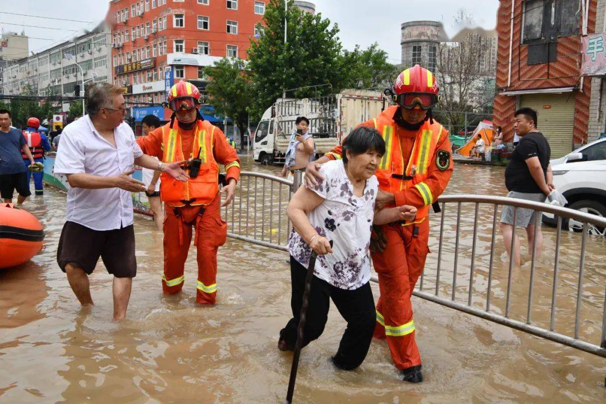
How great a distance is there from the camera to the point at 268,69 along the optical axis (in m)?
31.0

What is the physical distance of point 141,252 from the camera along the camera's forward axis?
693 cm

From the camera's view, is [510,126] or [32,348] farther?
[510,126]

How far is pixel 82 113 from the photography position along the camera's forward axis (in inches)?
2461

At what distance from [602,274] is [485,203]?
114 inches

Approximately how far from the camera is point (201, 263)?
4.63m

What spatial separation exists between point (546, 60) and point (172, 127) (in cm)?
2282

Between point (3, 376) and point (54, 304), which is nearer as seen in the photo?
point (3, 376)

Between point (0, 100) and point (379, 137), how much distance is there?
297 ft

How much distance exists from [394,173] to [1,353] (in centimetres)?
299

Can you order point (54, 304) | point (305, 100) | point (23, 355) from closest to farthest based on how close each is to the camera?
1. point (23, 355)
2. point (54, 304)
3. point (305, 100)

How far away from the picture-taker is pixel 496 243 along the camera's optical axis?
8.30 meters

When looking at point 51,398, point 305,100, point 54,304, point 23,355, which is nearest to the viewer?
point 51,398

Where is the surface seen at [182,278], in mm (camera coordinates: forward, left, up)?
(5035, 1139, -720)

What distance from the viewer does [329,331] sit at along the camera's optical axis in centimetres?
430

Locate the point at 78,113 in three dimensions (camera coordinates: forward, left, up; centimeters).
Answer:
(6322, 2664, 1057)

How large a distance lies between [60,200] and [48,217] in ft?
7.81

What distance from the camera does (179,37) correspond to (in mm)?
52625

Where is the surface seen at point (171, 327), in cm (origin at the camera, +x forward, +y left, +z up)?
(427, 106, -101)

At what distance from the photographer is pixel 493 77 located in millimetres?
41125

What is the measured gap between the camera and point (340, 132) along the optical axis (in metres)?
21.2

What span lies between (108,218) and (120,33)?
6419cm
